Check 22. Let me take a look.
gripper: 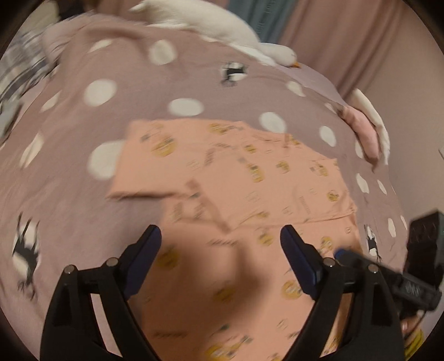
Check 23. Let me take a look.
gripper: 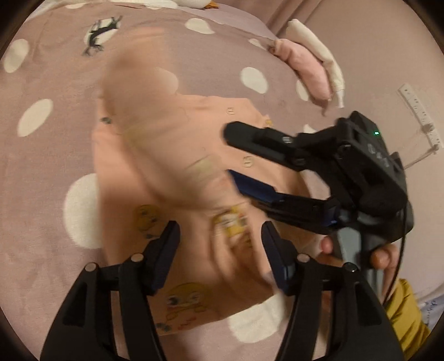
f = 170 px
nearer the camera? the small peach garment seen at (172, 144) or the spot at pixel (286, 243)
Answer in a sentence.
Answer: That's the spot at pixel (286, 243).
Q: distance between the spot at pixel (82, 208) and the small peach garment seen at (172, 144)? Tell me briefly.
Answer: Approximately 109 millimeters.
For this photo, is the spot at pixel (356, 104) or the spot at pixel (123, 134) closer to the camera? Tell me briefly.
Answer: The spot at pixel (123, 134).
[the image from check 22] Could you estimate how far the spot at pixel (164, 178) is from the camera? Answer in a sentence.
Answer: Its depth is about 200 millimeters.
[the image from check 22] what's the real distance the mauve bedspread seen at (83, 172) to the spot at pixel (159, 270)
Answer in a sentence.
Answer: It comes to 160 millimeters.
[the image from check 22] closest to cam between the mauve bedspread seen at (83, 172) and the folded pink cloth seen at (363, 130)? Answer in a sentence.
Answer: The nearer one is the mauve bedspread.
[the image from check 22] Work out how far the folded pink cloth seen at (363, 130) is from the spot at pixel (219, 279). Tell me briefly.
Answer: 607 millimeters or so.
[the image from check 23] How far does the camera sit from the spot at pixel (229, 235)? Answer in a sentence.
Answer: The spot at pixel (229, 235) sits about 141 millimeters away.
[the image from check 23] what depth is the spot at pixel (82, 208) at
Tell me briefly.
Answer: Looks like 112 millimeters.
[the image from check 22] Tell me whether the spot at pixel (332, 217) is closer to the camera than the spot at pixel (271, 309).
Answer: nope
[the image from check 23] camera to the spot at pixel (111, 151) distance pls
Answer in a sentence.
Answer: It's 140 millimeters away.
